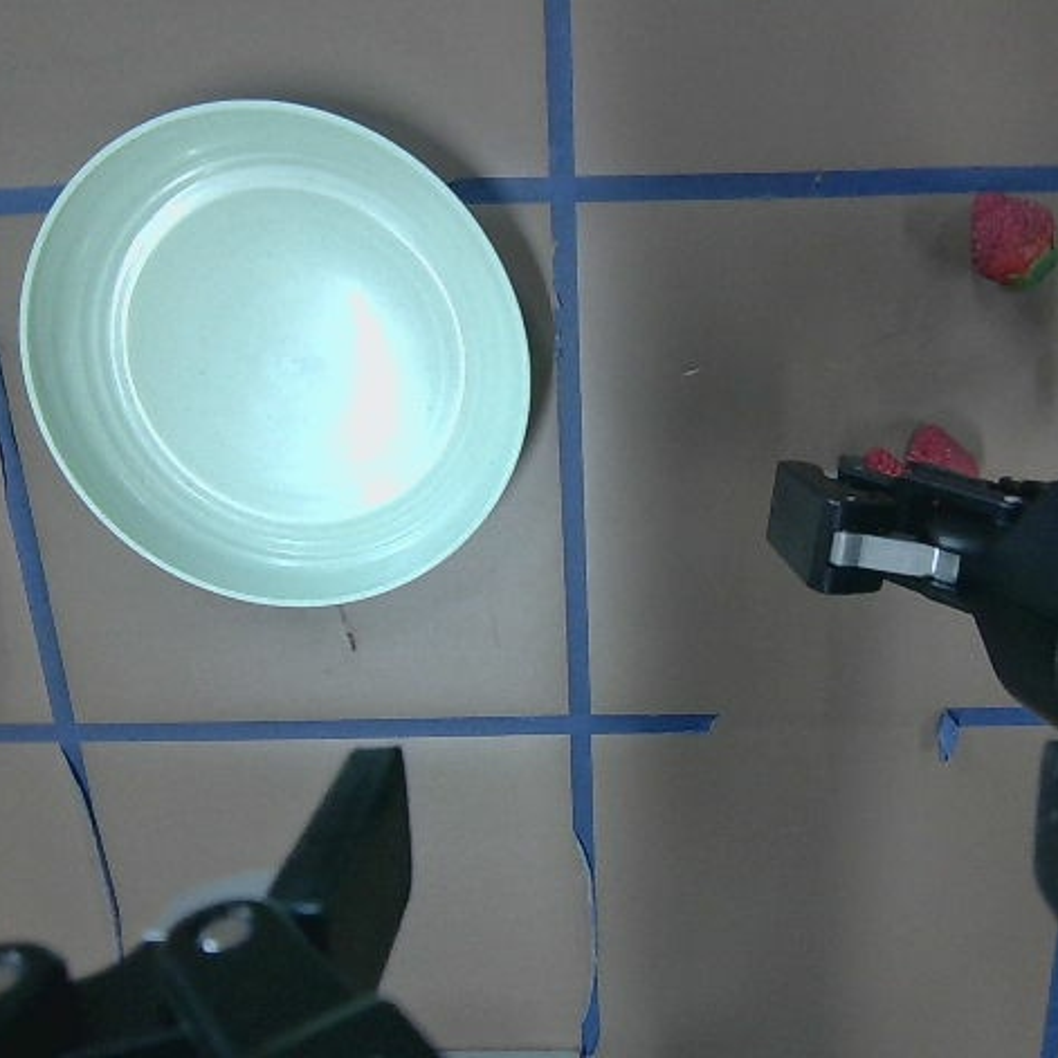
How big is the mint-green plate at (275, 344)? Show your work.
Physical size ~ 19.4 cm
Edge pixels: (23, 352), (526, 352)
Size in pixels = 526 - 23 = 503 px
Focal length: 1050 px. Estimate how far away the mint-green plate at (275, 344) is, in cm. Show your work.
Depth = focal length * physical size / size in pixels = 1050 * 19.4 / 503 = 40.5 cm
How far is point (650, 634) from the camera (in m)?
0.468
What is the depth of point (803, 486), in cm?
28.6
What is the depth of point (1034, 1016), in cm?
53.5
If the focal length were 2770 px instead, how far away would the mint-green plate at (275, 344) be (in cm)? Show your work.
Depth = focal length * physical size / size in pixels = 2770 * 19.4 / 503 = 106.8 cm
